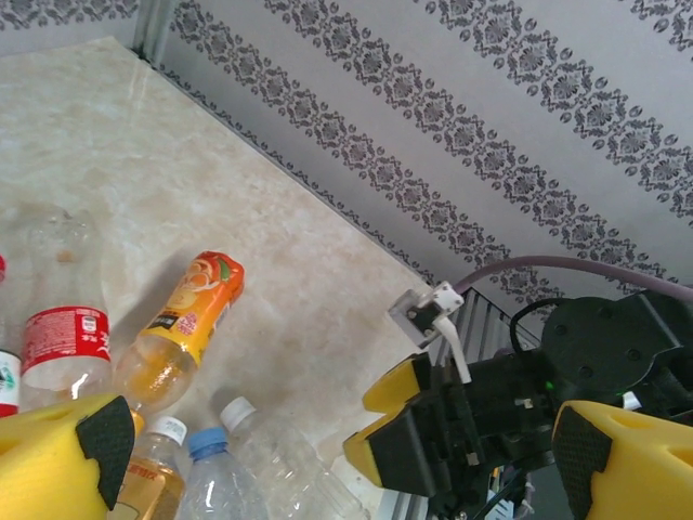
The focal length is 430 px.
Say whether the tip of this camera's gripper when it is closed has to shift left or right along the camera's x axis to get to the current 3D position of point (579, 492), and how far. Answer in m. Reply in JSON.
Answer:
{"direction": "right", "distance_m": 0.048}

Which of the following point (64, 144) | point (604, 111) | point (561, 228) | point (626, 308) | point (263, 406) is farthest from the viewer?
point (561, 228)

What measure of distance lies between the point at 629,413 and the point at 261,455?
0.387m

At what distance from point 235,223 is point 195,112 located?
237mm

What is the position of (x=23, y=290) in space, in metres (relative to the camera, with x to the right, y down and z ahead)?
(-0.295, 0.025, 0.393)

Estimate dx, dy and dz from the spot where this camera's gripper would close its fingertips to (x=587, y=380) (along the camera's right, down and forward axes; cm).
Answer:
(14.0, 3.2, 14.6)

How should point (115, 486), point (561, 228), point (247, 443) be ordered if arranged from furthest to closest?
point (561, 228)
point (247, 443)
point (115, 486)

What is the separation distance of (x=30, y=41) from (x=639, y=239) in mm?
910

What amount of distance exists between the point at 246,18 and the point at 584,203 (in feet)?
1.961

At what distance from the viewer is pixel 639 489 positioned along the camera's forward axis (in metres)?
0.069

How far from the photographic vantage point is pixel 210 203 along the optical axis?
58.4 cm

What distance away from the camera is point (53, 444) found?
70 millimetres

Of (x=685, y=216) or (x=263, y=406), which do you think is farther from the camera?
(x=685, y=216)

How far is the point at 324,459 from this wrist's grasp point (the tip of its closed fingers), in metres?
0.389

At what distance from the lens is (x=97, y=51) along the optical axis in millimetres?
657

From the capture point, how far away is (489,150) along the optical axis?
642mm

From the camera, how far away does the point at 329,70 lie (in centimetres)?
67.0

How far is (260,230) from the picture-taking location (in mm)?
601

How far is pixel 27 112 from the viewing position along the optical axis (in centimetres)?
51.9

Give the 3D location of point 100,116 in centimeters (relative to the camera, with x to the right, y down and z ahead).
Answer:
(-32.7, -20.1, 57.6)

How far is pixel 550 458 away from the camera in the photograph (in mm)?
440

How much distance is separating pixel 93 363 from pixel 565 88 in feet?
2.073

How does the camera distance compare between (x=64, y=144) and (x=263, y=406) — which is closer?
(x=263, y=406)

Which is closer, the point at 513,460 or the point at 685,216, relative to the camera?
the point at 513,460

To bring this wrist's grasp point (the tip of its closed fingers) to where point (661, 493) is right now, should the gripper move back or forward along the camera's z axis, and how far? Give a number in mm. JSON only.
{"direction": "back", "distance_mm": 29}

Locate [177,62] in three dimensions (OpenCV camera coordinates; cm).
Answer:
(-29.2, -36.3, 76.1)

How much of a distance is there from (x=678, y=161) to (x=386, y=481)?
57.6 cm
